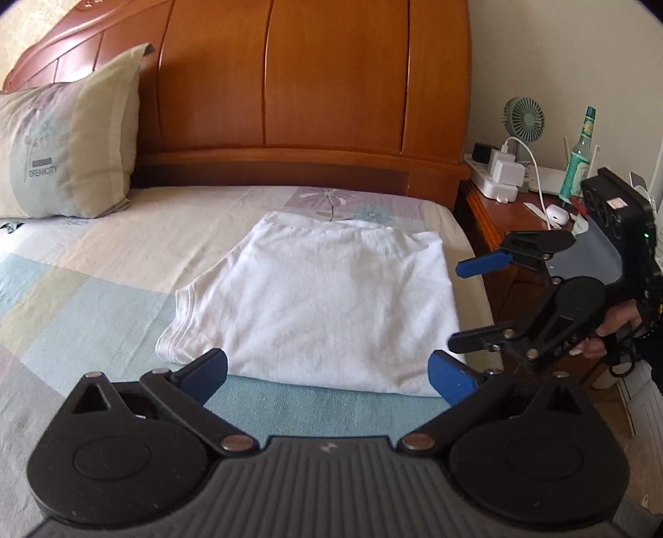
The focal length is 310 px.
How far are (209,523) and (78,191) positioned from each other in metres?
0.705

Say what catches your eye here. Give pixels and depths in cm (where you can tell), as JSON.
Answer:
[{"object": "white garment", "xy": [323, 302], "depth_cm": 31.5}, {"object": "pillow", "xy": [62, 148]}, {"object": "green bottle", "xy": [580, 157], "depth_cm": 44.6}, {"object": "nightstand", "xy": [509, 211], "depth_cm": 48.2}, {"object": "wooden headboard", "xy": [315, 83], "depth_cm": 50.5}, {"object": "small fan", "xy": [523, 116], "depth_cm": 48.6}]

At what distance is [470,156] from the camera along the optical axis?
0.642 m

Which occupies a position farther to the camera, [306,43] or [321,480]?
[306,43]

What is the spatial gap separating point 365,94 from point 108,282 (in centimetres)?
53.5

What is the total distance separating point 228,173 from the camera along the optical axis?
0.599m

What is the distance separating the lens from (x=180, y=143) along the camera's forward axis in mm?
602

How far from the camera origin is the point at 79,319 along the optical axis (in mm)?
296

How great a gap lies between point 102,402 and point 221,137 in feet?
2.077

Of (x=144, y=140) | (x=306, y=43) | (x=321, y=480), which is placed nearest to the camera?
(x=321, y=480)

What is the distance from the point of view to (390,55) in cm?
45.7

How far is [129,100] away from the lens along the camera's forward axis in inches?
18.51

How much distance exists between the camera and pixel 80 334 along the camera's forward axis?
279 mm

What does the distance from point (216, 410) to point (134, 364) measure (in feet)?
0.353

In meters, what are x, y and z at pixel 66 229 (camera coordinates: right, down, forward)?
(-0.558, -0.104, 0.477)

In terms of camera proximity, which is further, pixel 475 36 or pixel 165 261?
pixel 475 36

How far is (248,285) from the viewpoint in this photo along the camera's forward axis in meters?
0.342

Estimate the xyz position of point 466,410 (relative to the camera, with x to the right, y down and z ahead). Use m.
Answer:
(0.037, 0.035, 0.070)
